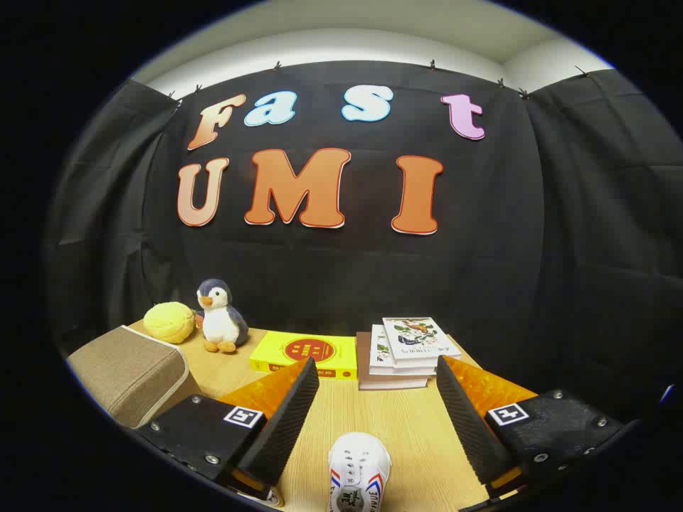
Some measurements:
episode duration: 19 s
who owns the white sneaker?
I can't tell who owns it from a photo.

For this image, determine the depth of the light wood-grain table seen at (405, 427).
The z-distance from the camera to the light wood-grain table seen at (405, 427) is 11.7 in.

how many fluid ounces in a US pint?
A US pint is 16 US fluid ounces.

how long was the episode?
19 s

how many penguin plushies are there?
There is one penguin plushie.

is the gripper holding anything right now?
No, it's open and empty

